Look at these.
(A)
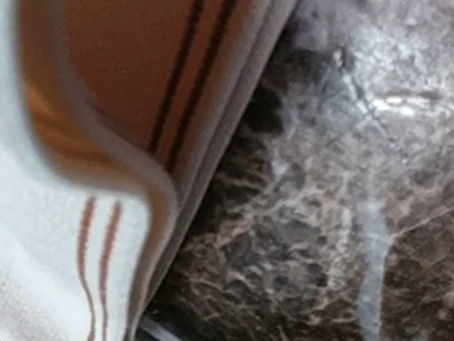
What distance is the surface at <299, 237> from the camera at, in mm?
Approximately 68 mm.
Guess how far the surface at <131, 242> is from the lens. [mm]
Approximately 77 mm.
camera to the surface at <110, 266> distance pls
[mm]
Approximately 82 mm.
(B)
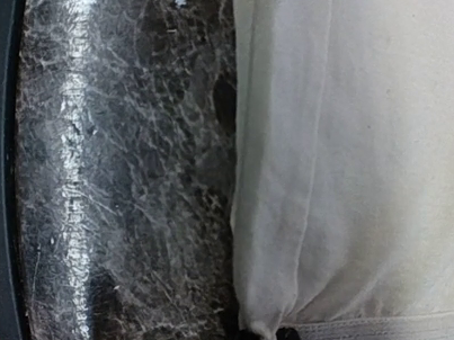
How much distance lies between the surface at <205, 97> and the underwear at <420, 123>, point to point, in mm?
Approximately 58 mm.
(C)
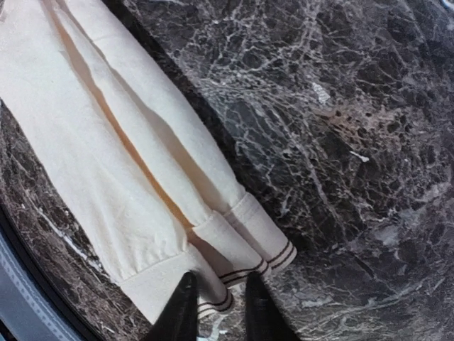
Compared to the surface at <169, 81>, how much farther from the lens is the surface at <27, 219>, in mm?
Approximately 73 mm.
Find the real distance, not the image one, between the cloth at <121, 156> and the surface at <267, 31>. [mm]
Approximately 78 mm.
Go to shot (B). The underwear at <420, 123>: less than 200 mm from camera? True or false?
True.
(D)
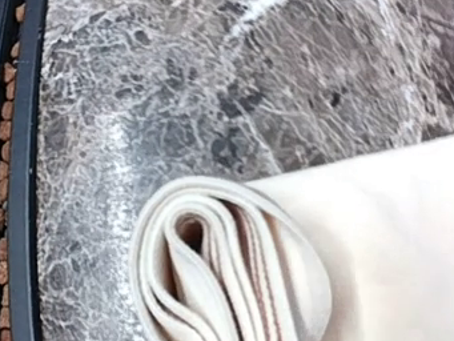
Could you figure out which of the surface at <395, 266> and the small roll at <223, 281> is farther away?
The surface at <395, 266>.
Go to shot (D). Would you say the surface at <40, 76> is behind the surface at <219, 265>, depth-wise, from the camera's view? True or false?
True.
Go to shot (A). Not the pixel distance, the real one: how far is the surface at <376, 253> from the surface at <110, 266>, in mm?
Approximately 41 mm.
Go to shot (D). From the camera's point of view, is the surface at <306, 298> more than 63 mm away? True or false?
True.
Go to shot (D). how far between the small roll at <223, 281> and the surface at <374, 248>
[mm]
Approximately 48 mm.
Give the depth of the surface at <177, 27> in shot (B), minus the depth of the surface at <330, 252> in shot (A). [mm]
25 mm.
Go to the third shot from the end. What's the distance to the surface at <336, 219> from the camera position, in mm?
Approximately 96 mm.
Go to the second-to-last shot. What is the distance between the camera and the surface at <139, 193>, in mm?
Approximately 96 mm.
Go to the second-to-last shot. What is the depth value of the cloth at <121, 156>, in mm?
Approximately 95 mm.
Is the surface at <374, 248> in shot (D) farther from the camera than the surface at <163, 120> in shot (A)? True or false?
True.
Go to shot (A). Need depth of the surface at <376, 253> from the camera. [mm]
Approximately 62 mm.
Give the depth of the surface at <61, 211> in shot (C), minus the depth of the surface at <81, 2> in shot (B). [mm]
56 mm.
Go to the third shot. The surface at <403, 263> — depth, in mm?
Approximately 88 mm.
